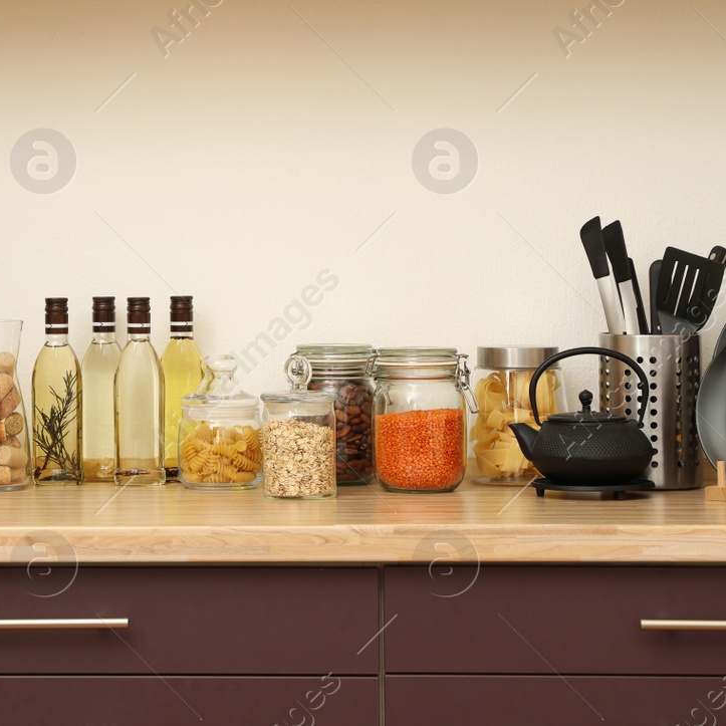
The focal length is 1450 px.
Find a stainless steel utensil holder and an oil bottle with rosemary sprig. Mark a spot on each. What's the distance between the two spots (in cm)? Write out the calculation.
Stainless steel utensil holder: at (662, 401), depth ≈ 185.0 cm
Oil bottle with rosemary sprig: at (57, 402), depth ≈ 194.4 cm
Offset across the image ≈ 78.1 cm
Depth offset = 194.4 − 185.0 = 9.4 cm
Straight-line distance = √(offset across the image² + depth offset²) = √(78.1² + 9.4²) = 78.7 cm
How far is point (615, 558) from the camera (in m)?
1.545
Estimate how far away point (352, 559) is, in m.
1.548
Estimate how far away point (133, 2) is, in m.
2.042
